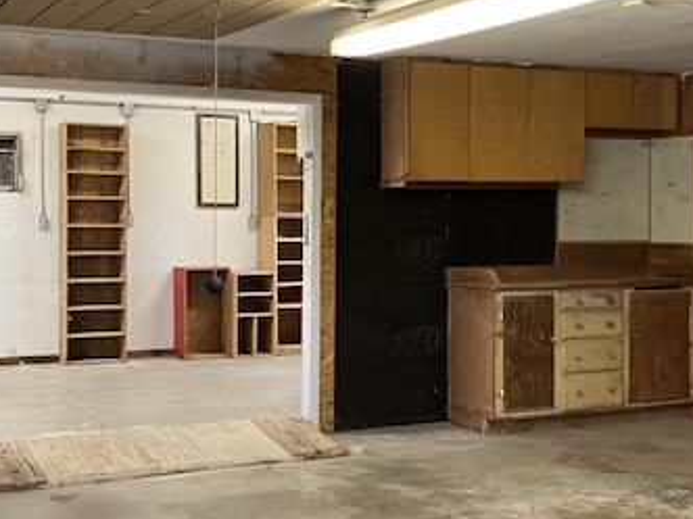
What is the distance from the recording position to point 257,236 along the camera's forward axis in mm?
9861

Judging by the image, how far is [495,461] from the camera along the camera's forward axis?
18.1 ft

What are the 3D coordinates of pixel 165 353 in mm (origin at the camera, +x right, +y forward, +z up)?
(-1677, 9419, -871)

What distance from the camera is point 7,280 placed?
8.72m

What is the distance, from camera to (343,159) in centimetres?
615

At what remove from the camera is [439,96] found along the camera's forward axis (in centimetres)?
607

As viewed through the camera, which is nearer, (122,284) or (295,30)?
(295,30)

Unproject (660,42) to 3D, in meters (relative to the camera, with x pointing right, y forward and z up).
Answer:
(1.68, 5.50, 1.16)

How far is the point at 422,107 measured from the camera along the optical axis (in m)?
6.02

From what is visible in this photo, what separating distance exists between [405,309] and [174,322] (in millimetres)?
3680

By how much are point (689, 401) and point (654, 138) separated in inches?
70.8

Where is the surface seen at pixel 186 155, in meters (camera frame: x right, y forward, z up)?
(-1.50, 9.54, 0.98)

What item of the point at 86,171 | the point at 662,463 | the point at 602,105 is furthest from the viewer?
the point at 86,171

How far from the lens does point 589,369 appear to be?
6400 mm

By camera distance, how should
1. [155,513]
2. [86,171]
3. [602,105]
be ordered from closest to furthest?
1. [155,513]
2. [602,105]
3. [86,171]

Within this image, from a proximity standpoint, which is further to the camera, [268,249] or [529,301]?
[268,249]

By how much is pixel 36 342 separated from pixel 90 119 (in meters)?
2.04

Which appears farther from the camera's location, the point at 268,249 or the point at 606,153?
the point at 268,249

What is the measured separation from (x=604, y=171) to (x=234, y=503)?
3679 millimetres

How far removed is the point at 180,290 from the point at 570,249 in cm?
390

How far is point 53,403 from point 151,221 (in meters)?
2.75

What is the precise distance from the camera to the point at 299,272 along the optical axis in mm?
9757

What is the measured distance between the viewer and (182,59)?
220 inches
